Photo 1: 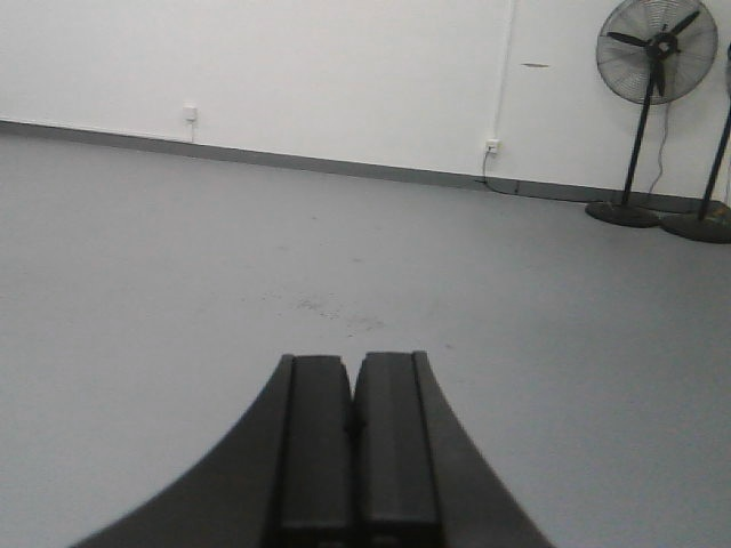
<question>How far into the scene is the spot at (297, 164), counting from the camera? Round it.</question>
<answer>3.9m</answer>
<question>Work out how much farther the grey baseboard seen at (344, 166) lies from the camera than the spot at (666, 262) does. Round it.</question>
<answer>1.1m</answer>
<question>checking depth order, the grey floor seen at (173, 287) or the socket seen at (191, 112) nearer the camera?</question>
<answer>The grey floor</answer>
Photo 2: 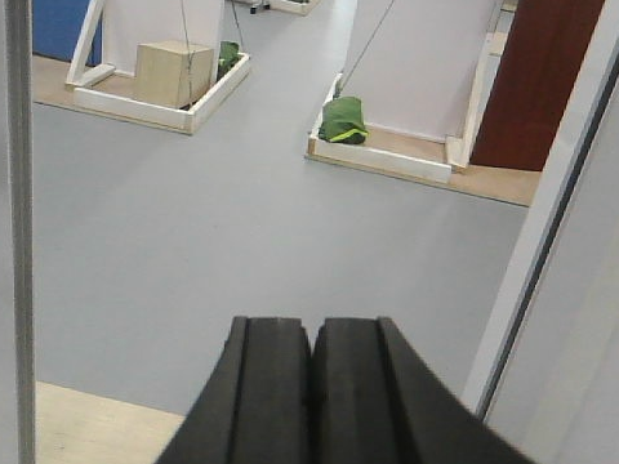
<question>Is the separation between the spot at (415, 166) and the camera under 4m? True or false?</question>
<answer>True</answer>
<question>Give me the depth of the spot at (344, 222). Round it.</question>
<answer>2.3m</answer>
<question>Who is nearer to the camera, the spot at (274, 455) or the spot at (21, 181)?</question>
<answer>The spot at (274, 455)</answer>
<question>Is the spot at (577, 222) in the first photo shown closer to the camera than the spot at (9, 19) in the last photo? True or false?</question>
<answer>False</answer>
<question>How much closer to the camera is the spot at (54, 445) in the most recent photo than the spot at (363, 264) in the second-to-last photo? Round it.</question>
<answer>1.2m</answer>
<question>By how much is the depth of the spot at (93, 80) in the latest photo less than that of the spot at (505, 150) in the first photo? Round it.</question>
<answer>0.6m</answer>
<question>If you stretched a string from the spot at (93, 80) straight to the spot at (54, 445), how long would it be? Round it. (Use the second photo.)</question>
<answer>2.1m</answer>
